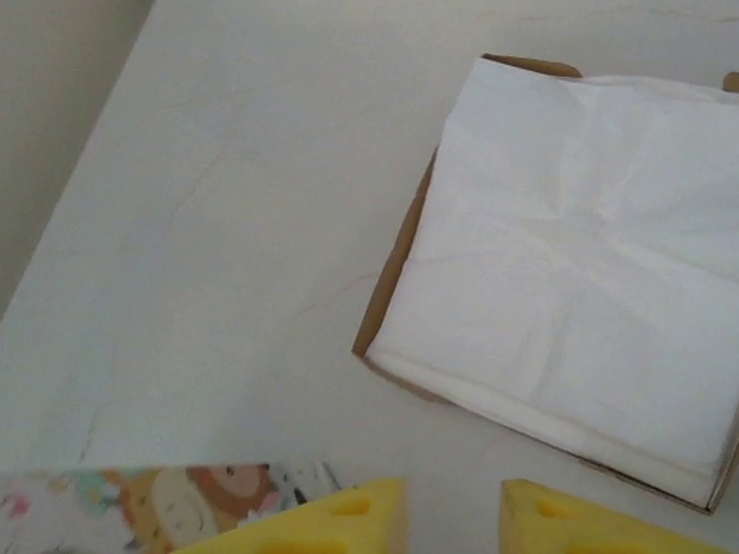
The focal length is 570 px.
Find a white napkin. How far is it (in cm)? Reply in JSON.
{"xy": [582, 291], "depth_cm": 30.4}
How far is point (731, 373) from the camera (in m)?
0.26
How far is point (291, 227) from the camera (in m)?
0.46
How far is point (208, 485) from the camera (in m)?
0.25
